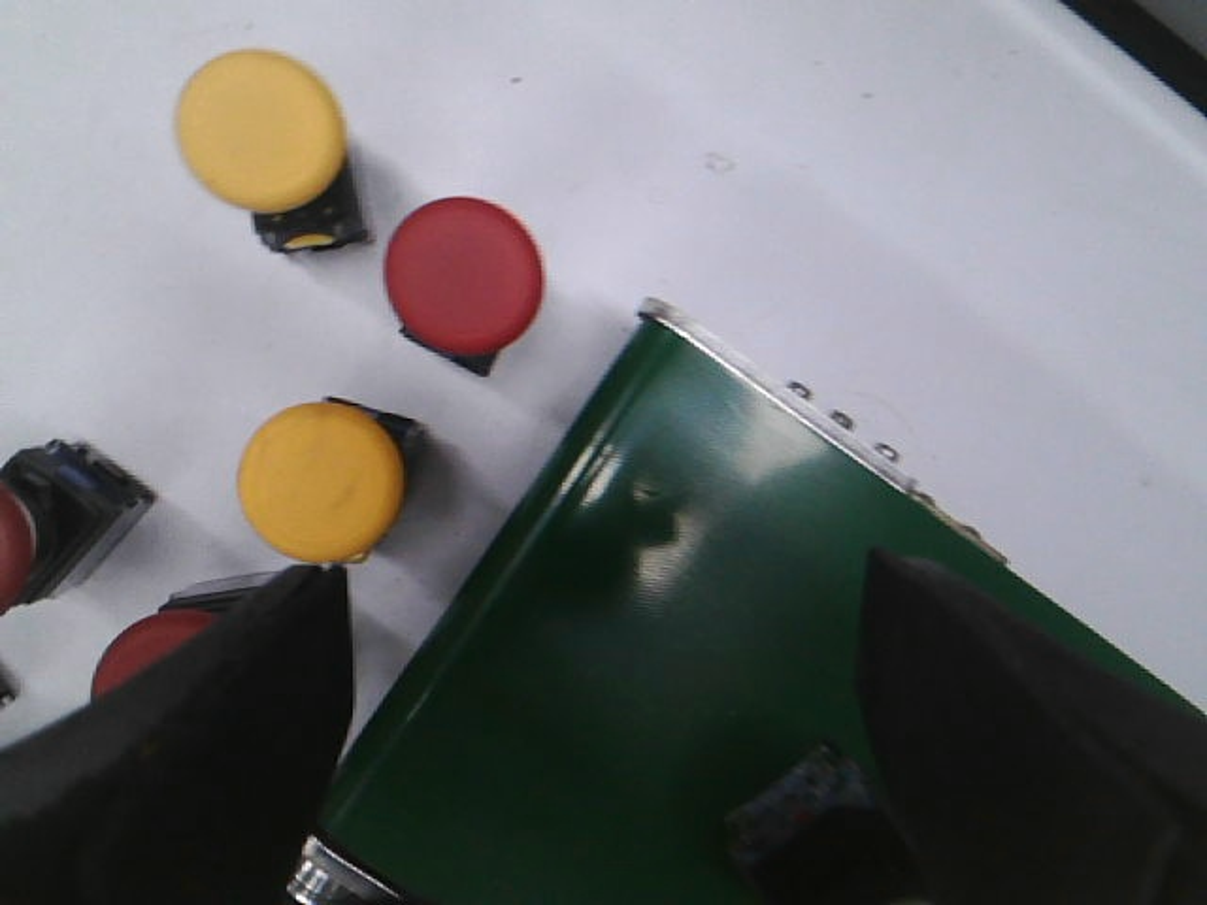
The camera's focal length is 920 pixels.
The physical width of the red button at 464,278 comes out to 4 cm.
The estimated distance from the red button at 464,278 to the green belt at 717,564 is 9 cm.
